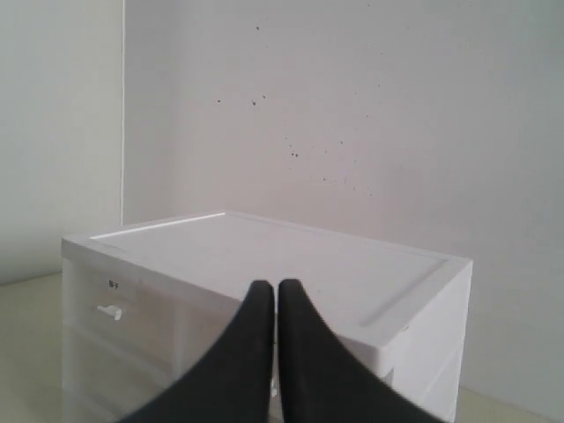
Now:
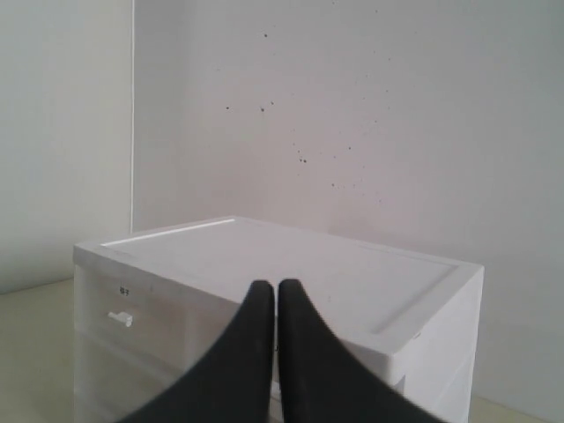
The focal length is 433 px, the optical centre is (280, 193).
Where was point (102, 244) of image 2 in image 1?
[91, 237]
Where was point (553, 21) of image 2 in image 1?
[544, 17]
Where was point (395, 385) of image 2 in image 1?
[383, 378]
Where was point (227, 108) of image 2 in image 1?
[219, 102]
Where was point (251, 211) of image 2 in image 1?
[242, 205]
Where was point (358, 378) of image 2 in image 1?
on the gripper
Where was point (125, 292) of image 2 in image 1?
[114, 285]
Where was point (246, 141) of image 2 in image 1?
[237, 135]
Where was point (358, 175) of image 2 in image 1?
[349, 170]
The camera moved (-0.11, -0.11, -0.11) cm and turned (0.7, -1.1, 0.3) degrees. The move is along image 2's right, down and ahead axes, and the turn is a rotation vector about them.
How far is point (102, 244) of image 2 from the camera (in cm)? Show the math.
Same point in image 1: (91, 237)
Lens distortion: small
With the camera's turn undone = (91, 237) rotated by (-0.7, 1.1, -0.3) degrees = (101, 243)
Shift in x = 101 - 102 = -1 px, too small to triangulate
Depth ≈ 45.5 cm
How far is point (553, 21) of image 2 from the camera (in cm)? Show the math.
Same point in image 1: (544, 17)
Lens distortion: small
With the camera's turn undone = (544, 17) rotated by (-0.7, 1.1, -0.3) degrees = (553, 20)
Shift in y = 20 - 21 = -1 px, too small to triangulate
Depth ≈ 52.8 cm
